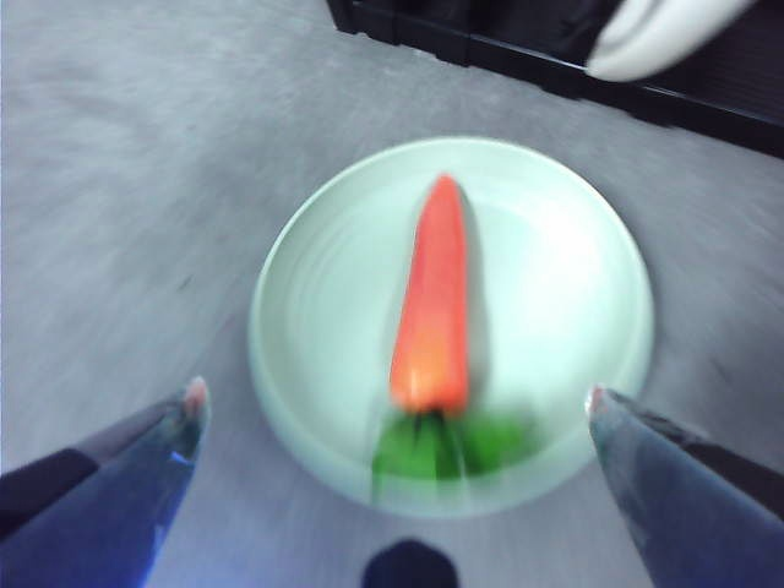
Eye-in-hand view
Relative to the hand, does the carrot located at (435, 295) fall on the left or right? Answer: right
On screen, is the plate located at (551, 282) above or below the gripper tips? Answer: above
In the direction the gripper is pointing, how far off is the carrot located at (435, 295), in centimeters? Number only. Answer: 13.3
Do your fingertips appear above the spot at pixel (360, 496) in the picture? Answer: yes
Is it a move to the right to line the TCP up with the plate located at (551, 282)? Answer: yes
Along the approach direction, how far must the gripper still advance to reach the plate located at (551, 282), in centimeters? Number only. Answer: 15.8
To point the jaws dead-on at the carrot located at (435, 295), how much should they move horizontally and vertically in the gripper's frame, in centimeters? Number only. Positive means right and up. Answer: 1.7, -2.6
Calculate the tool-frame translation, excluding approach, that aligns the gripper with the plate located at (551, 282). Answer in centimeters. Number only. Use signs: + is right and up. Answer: 8.0, -2.8
